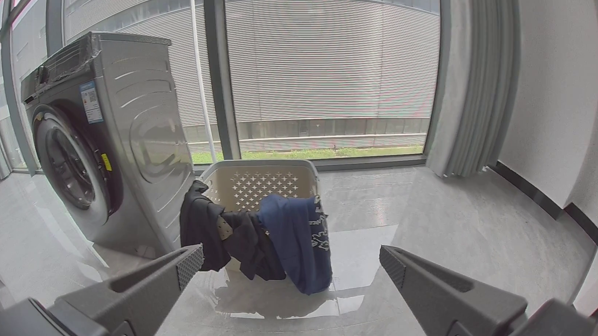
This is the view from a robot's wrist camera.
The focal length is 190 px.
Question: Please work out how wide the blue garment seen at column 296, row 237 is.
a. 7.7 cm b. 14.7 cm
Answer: b

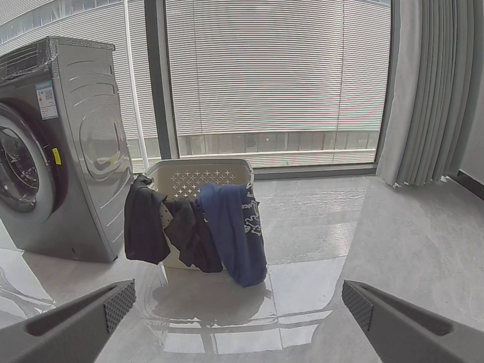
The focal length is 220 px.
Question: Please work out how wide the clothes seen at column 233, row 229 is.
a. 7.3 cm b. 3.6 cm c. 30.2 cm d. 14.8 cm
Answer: d

